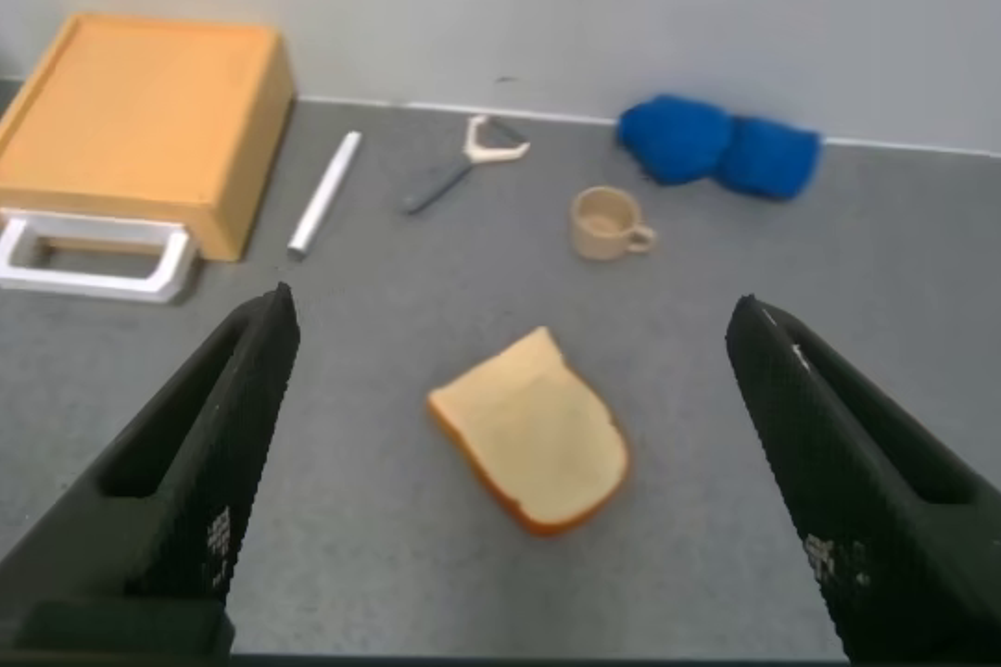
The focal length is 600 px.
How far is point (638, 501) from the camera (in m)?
0.426
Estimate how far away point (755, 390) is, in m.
0.113
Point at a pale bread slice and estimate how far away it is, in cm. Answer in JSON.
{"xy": [532, 428], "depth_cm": 42.8}
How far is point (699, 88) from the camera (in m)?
0.559
